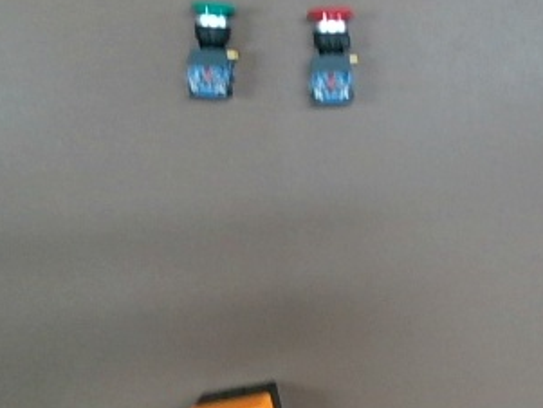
### Where along the depth axis is the surface at column 201, row 121, counting from the camera, in centimeters? A rough figure will do.
Roughly 63 centimetres

### Where along the depth axis is the surface at column 525, row 185, counting from the camera, in centimeters? A rough figure will do.
Roughly 58 centimetres

### Where along the depth axis is the surface at column 170, row 407, counting from the camera, in centimeters? A rough figure will do.
Roughly 67 centimetres

